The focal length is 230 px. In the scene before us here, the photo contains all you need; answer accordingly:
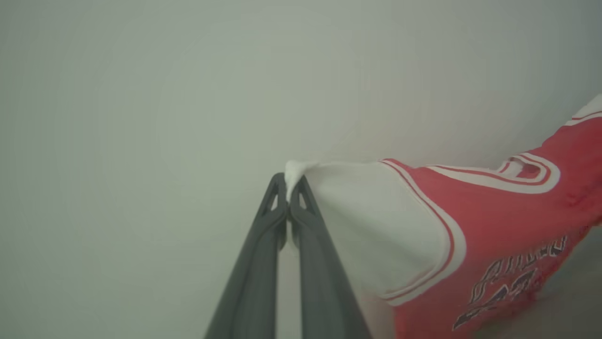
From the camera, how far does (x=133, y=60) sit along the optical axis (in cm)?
25.3

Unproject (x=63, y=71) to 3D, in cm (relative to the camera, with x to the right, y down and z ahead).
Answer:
(-26.2, -9.9, 23.9)

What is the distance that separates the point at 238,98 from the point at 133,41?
12.9cm

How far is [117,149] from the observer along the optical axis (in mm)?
263

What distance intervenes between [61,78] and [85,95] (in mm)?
31

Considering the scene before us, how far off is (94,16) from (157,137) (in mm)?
145

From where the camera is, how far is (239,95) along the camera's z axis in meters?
0.282

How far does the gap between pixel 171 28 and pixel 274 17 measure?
12.1cm

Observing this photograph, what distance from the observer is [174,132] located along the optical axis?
0.275 metres

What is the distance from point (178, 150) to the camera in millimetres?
281

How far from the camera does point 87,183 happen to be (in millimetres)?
259

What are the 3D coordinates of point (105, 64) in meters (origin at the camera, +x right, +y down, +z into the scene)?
(-0.218, -0.108, 0.247)

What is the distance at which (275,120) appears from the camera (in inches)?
11.80

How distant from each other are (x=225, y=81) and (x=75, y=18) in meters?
0.172

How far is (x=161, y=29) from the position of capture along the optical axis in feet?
0.838

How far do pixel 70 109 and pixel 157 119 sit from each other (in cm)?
9.0

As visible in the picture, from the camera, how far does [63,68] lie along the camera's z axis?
0.783 ft

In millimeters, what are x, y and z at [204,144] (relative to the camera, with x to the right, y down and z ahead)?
(-119, -21, 284)
